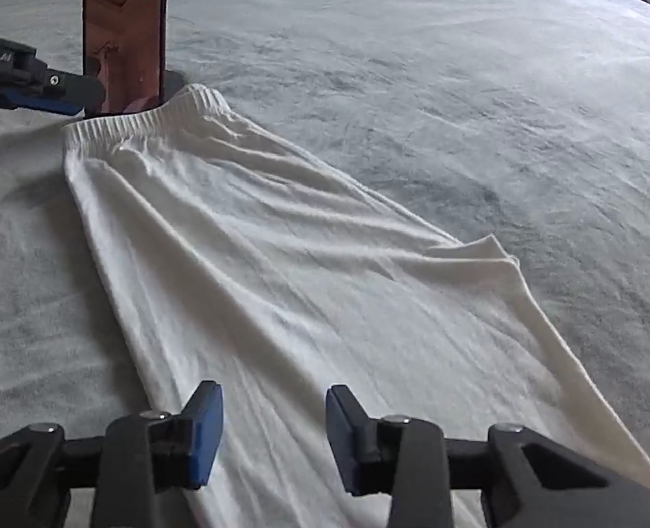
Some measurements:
Q1. Does point (x=99, y=241) appear deeper in the image than point (x=299, y=351)? Return a boolean.
A1. true

Q2. How far would I have to move to get from point (x=390, y=155) to point (x=239, y=6) in a straight line? No need to be exact. Don't use digits.
A2. forty-nine centimetres

Q3. Estimate how far from the lens point (x=277, y=352) is. No need to be exact. Don't use digits.
A3. twenty centimetres

Q4. What's the camera depth reading for point (x=239, y=6)? No need to be exact. Don't use digits.
A4. sixty-eight centimetres

Q5. how far apart point (x=300, y=100) and point (x=277, y=352)
No need to be exact. Don't use digits.
A5. twenty-seven centimetres

Q6. Has point (x=300, y=100) got more than 90 centimetres of space between it and the camera? Return a boolean.
A6. false

Q7. Are the camera and point (x=390, y=155) separated by more than 20 centimetres? Return a boolean.
A7. true

Q8. Length of the straight line joining point (x=135, y=119) and point (x=99, y=241)? No need to be exact. Don't use digits.
A8. fourteen centimetres

